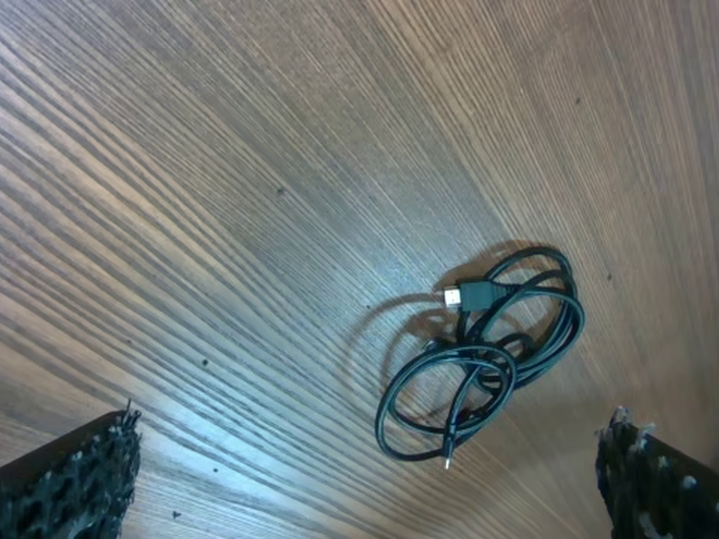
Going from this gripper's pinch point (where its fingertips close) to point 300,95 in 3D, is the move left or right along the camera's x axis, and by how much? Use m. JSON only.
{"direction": "left", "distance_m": 0.030}

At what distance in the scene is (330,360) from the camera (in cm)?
31.4

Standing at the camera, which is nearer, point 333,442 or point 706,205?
point 333,442

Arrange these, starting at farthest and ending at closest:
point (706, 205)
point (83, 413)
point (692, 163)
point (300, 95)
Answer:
1. point (706, 205)
2. point (692, 163)
3. point (83, 413)
4. point (300, 95)

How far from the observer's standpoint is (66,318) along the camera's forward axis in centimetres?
23.9

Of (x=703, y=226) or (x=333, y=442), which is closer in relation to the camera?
(x=333, y=442)

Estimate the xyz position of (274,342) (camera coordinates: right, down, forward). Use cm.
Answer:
(-5.0, 4.3, 29.1)

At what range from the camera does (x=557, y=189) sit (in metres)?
0.315

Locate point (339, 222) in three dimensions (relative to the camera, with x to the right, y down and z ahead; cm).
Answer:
(-1.1, -2.6, 26.8)

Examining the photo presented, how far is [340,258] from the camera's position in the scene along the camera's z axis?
279 millimetres

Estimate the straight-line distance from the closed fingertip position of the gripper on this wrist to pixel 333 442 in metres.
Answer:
0.275

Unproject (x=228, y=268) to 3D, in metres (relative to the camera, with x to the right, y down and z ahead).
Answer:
(-0.068, 0.000, 0.257)

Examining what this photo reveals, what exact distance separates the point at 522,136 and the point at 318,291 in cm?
15.1

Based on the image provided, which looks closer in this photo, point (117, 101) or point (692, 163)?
point (117, 101)

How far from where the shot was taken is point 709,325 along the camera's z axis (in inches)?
18.84

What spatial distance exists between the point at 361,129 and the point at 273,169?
49 millimetres

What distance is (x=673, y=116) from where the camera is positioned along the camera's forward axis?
0.321 meters

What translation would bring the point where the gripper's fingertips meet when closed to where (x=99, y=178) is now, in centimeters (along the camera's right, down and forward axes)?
(-11.5, -7.4, 11.9)

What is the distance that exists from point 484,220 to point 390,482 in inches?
9.39

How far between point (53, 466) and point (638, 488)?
0.095m

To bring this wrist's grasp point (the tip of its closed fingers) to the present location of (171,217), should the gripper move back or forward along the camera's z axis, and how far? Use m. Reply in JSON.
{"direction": "forward", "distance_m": 0.139}

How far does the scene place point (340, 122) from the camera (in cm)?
24.1

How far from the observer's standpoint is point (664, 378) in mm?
497

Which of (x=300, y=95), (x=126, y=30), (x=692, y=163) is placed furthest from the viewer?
(x=692, y=163)

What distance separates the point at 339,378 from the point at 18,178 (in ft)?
0.680

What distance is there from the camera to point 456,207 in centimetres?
29.2

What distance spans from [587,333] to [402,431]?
0.179 meters
